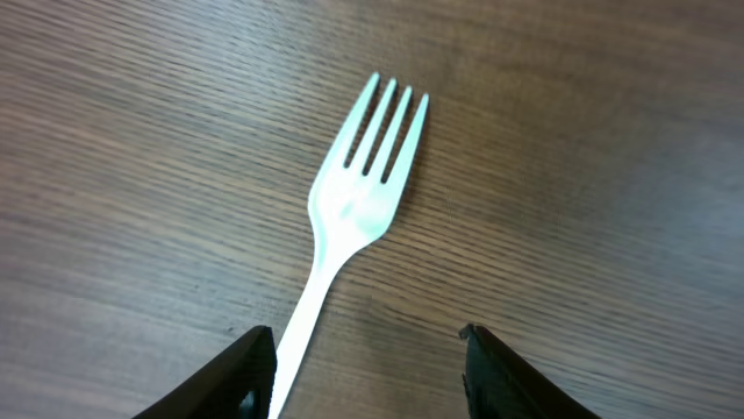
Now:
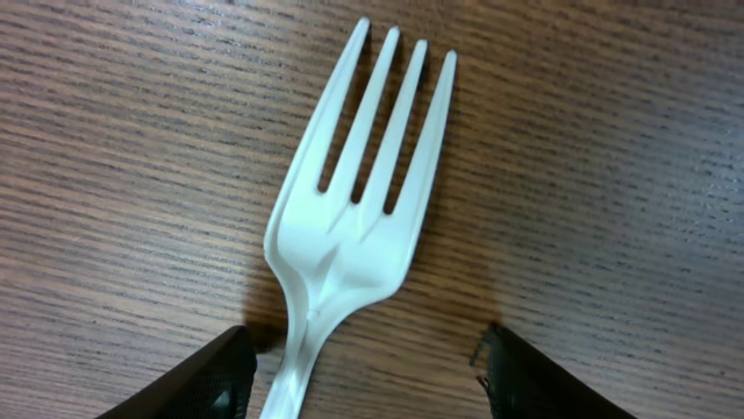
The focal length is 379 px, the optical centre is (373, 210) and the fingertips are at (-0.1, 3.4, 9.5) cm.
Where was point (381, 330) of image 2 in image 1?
[395, 278]
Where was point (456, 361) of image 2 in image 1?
[447, 305]
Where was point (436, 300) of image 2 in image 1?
[436, 257]
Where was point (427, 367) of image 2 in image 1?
[425, 307]
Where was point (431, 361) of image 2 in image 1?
[429, 303]
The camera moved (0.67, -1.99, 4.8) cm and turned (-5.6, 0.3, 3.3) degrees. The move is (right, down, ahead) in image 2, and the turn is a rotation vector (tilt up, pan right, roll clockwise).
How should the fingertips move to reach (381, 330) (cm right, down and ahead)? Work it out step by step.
In image 1: (395, 278)
Lens distortion: small
Corrected for the turn = (395, 278) rotated by (5.6, -0.3, -3.3) degrees = (396, 239)
Parallax in y = 239 − 330 = -91 px
Pixels from centre = 239 − 210 = 29 px
Depth = (focal length × move down − pixels from centre × move ahead) ÷ parallax = (379 × (-1.99) − 29 × 4.8) ÷ (-91) = (-754.21 − 139.2) ÷ (-91) = -893.41 ÷ (-91) = 9.8 cm
Right of the camera = (x − centre x) × depth ÷ focal length = (381 − 373) × 9.8 ÷ 379 = 0.2 cm
Down from the camera = (y − centre y) × depth ÷ focal length = (330 − 210) × 9.8 ÷ 379 = 3.1 cm
From the fingertips = (right, down, depth) − fingertips = (0.2, 3.1, 9.8) − (-0.1, 3.4, 9.5) = (0.3, -0.3, 0.3) cm
Between the fingers? yes
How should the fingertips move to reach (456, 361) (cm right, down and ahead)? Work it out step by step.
In image 1: (447, 305)
Lens distortion: small
Corrected for the turn = (447, 305) rotated by (5.6, -0.3, -3.3) degrees = (448, 262)
Parallax in y = 262 − 361 = -99 px
Pixels from centre = 262 − 210 = 52 px
Depth = (focal length × move down − pixels from centre × move ahead) ÷ parallax = (379 × (-1.99) − 52 × 4.8) ÷ (-99) = (-754.21 − 249.6) ÷ (-99) = -1003.81 ÷ (-99) = 10.1 cm
Right of the camera = (x − centre x) × depth ÷ focal length = (456 − 373) × 10.1 ÷ 379 = 2.2 cm
Down from the camera = (y − centre y) × depth ÷ focal length = (361 − 210) × 10.1 ÷ 379 = 4.0 cm
From the fingertips = (right, down, depth) − fingertips = (2.2, 4.0, 10.1) − (-0.1, 3.4, 9.5) = (2.3, 0.6, 0.6) cm
Between the fingers? maybe
